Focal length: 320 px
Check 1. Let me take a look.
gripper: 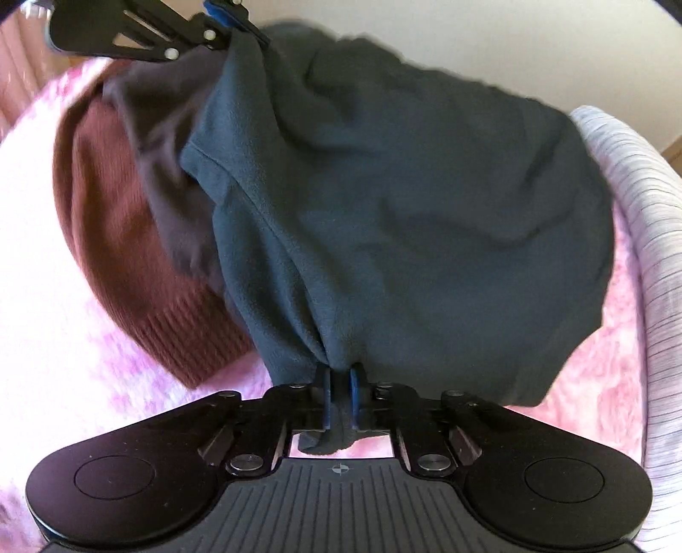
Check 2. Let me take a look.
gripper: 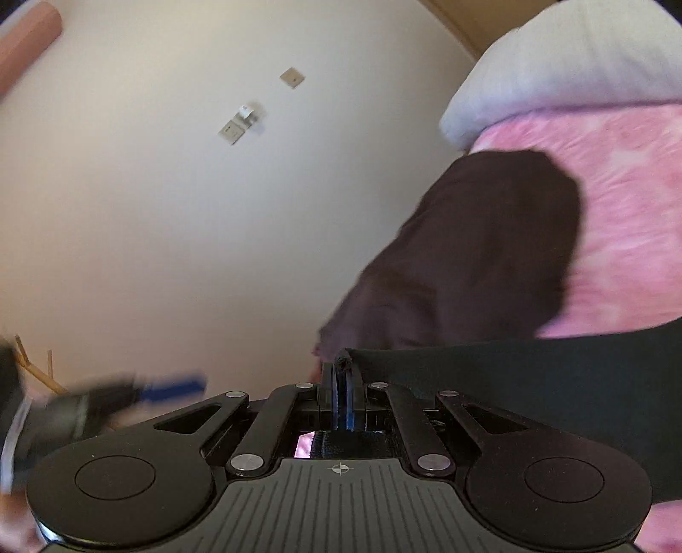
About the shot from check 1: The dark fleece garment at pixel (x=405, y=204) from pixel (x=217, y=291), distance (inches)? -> Around 4.7 inches
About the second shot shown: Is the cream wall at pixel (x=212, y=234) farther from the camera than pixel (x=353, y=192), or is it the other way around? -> Pixel (x=353, y=192)
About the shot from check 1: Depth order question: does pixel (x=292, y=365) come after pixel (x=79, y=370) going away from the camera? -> Nope
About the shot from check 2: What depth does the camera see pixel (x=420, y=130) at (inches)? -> Around 51.8 inches
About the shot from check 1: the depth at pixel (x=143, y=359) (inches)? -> Around 6.8 inches
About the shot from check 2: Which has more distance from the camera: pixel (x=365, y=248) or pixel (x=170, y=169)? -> Pixel (x=365, y=248)
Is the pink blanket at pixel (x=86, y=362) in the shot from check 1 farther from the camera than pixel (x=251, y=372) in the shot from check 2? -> Nope
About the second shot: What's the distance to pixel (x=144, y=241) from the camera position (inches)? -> Around 35.5 inches
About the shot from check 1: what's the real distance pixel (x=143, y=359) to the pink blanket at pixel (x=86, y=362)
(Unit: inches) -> Around 1.9 inches
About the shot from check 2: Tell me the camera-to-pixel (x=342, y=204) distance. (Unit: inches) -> Around 47.3 inches
